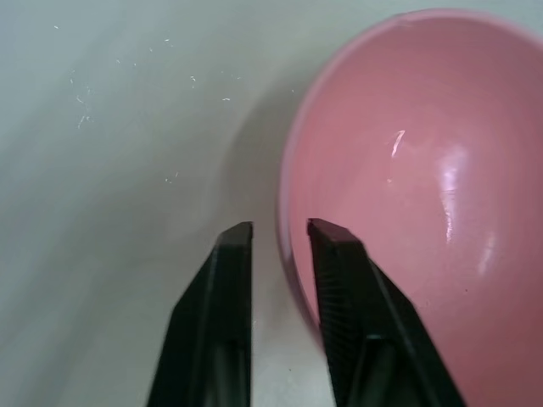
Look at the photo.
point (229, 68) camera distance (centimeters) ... 16.1
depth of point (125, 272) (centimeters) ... 13.5
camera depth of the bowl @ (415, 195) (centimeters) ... 14.5
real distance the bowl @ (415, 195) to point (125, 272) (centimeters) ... 12.6
